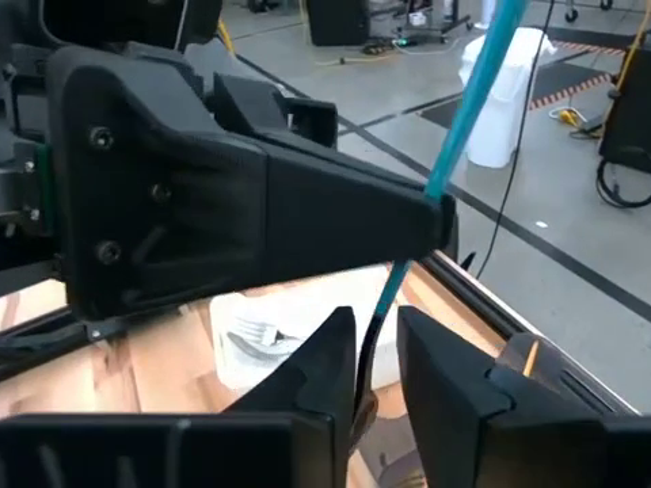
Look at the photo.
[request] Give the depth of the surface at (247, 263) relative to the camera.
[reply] 10.1 cm
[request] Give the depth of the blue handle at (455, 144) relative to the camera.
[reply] 9.1 cm
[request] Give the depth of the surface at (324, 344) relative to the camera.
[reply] 8.2 cm
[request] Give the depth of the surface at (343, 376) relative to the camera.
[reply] 7.1 cm
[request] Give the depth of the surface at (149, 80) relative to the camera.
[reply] 10.0 cm
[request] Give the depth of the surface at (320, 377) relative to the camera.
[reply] 6.9 cm
